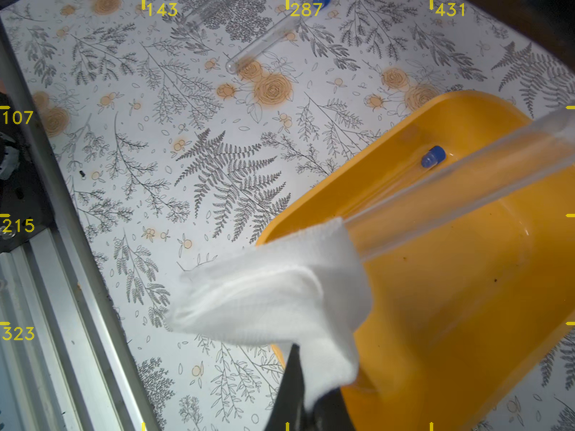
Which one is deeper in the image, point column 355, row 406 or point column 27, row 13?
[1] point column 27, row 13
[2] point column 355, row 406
[1]
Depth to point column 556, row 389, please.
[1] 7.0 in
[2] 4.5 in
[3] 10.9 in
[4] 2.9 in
[1]
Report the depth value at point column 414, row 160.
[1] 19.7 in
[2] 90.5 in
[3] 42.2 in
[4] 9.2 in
[4]
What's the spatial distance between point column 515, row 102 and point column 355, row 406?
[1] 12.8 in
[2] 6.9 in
[1]
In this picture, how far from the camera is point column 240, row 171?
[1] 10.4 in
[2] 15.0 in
[1]
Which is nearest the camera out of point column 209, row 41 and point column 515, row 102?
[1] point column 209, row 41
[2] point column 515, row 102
[2]
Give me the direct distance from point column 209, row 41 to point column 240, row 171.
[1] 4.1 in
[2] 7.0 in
[2]
